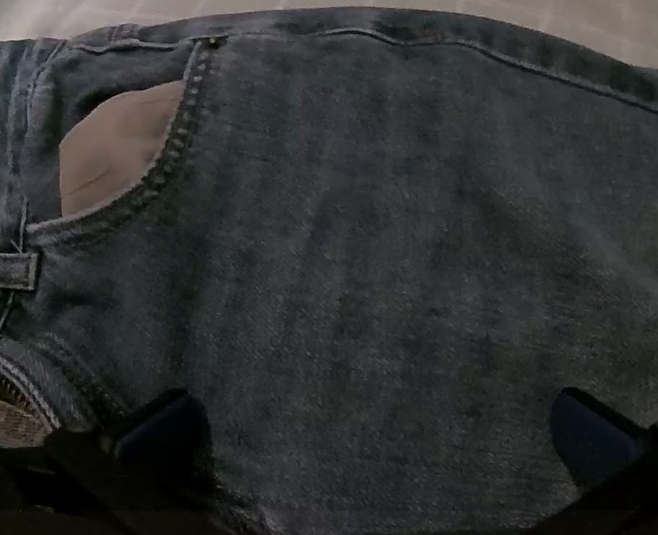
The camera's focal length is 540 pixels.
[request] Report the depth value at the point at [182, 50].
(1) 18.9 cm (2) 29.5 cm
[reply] (1)
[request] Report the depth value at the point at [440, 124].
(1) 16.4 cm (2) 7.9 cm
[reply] (1)
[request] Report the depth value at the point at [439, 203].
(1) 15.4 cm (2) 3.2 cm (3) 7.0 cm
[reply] (1)
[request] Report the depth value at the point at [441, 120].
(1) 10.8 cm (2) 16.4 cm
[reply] (2)
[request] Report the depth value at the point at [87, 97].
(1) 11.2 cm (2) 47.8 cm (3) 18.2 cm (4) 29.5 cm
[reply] (3)
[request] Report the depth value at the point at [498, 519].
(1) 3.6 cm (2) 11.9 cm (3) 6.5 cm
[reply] (2)
